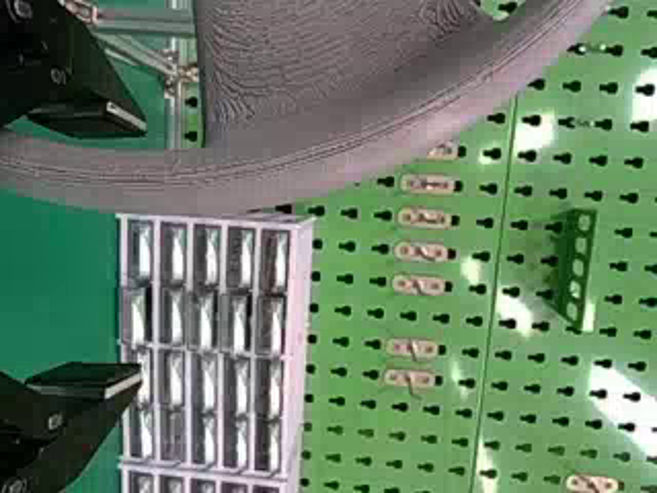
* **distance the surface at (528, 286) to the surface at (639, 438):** 0.297 m
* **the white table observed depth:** not in the image
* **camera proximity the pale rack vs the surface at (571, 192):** the pale rack
